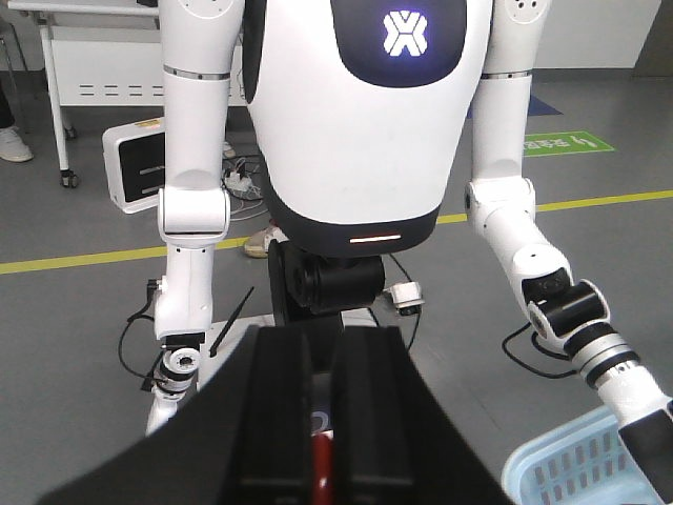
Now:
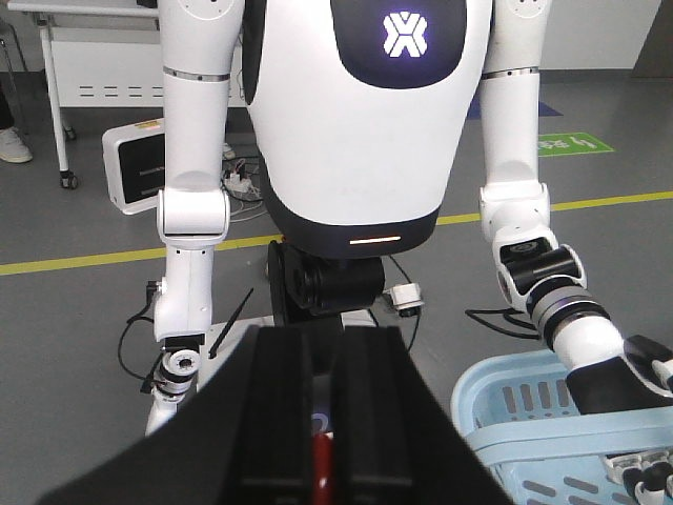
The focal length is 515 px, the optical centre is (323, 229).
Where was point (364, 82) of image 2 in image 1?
[364, 81]
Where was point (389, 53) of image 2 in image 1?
[389, 52]
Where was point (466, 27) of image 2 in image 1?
[466, 27]
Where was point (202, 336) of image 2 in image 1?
[202, 334]
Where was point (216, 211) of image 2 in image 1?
[216, 210]
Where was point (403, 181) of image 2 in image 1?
[403, 180]
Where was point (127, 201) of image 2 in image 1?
[128, 200]
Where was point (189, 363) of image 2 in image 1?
[190, 361]
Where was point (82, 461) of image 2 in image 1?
[82, 459]
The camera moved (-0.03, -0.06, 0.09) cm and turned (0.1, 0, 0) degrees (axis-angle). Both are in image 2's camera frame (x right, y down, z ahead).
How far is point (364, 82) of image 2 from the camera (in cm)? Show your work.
In image 1: (364, 81)
Lens distortion: small
Corrected for the turn = (364, 81) rotated by (-0.1, 0, 0) degrees = (364, 82)
Parallax in x = 364 - 364 = 0 px, too small to triangulate
Estimated depth ~ 59.8 cm
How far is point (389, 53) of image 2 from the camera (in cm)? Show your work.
In image 1: (389, 52)
Lens distortion: small
Corrected for the turn = (389, 52) rotated by (-0.1, 0, 0) degrees = (389, 53)
Parallax in x = 389 - 389 = 0 px, too small to triangulate
Estimated depth ~ 59.2 cm
